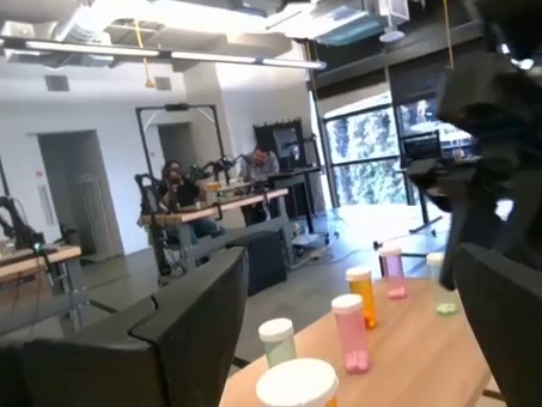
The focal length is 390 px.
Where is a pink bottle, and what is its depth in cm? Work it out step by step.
Position in the image: (347, 304)
Edge pixels: (346, 294), (355, 373)
Apparent size = √((355 - 346)² + (373 - 294)²) = 80 px
Physical size ≈ 6.8 cm
Distance = focal length · physical size / apparent size = 390 · 6.8 / 80 = 33.1 cm
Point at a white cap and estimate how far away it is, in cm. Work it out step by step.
Position in the image: (299, 383)
Edge pixels: (257, 382), (338, 382)
Apparent size = 338 - 257 = 81 px
Physical size ≈ 4.7 cm
Distance = focal length · physical size / apparent size = 390 · 4.7 / 81 = 22.6 cm
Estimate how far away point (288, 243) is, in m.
3.76
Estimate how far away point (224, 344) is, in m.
0.09
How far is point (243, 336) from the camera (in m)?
2.56
